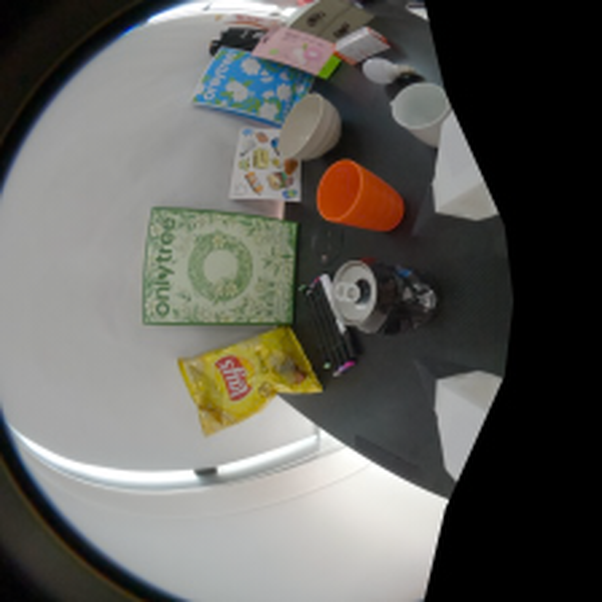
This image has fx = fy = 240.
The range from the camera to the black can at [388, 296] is 7 inches.
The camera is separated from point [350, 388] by 13 inches.
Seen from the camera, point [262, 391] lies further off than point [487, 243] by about 7 inches.
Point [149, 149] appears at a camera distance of 12 inches.
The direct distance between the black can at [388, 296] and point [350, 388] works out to 8 inches.
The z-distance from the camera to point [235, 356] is 16 inches.
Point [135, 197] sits 13 inches from the camera.
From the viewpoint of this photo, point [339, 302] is 8 inches away.
